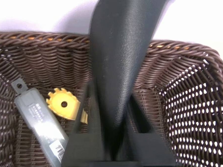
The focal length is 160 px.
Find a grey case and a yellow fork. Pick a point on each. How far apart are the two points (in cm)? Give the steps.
Grey case: pixel (41, 118), depth ~ 22.2 cm
Yellow fork: pixel (64, 107), depth ~ 24.4 cm
Difference in the image plane ~ 3.2 cm
Depth difference = 24.4 - 22.2 = 2.2 cm
Straight-line distance = sqrt(difference in the image plane**2 + depth difference**2) = sqrt(3.2**2 + 2.2**2) = 3.9 cm
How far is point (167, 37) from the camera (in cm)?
18.7
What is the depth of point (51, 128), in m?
0.220
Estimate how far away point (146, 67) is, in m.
0.216
